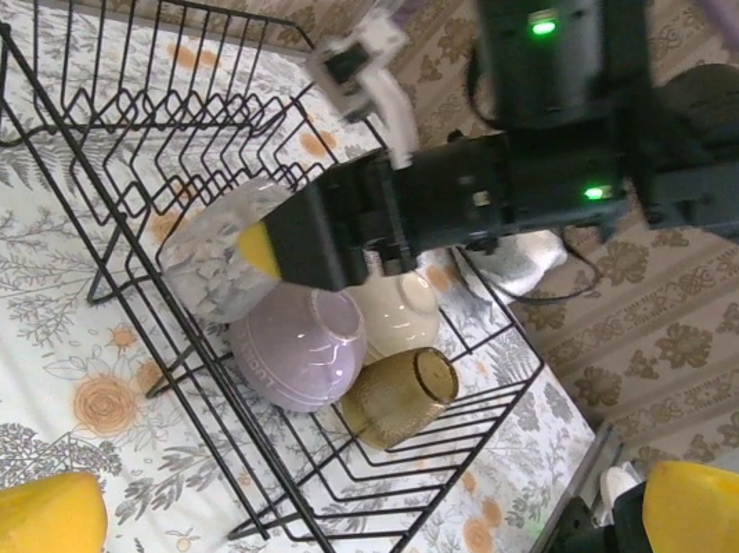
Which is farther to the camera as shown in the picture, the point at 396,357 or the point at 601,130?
the point at 396,357

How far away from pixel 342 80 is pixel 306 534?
0.316m

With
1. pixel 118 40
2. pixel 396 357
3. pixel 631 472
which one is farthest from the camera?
pixel 631 472

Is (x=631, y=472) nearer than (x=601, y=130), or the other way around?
(x=601, y=130)

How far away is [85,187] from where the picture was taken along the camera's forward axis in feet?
1.429

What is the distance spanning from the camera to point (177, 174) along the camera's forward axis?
0.513 m

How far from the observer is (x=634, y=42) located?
9.06 inches

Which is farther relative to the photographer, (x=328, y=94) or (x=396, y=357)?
(x=396, y=357)

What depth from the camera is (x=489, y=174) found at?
27.4 cm

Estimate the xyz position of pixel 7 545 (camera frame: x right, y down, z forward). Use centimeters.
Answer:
(-4.8, 3.6, 6.9)

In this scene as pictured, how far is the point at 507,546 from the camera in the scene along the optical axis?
1.725ft

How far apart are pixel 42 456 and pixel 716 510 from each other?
13.56 inches

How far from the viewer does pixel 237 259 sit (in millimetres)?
359

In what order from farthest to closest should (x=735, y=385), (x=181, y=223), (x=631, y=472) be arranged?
1. (x=631, y=472)
2. (x=735, y=385)
3. (x=181, y=223)

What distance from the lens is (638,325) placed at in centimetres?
77.4

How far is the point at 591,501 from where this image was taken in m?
0.672

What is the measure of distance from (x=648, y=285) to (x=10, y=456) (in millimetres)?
758

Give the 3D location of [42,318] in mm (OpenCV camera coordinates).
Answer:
(-220, 28, 354)

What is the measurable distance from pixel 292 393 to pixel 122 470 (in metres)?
0.124

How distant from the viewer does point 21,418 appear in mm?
312

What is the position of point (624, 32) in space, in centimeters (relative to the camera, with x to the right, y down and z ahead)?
(10.7, -10.2, 22.9)

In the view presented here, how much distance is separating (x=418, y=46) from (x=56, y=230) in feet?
2.225

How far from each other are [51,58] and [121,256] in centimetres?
21.6
